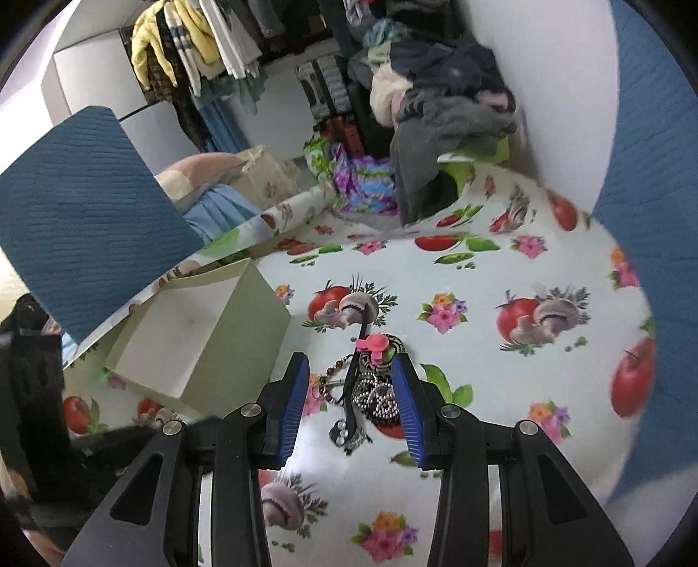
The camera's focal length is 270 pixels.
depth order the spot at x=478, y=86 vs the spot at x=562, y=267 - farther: The spot at x=478, y=86
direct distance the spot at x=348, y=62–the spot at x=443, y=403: 1.76 metres
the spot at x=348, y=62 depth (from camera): 1.16 metres
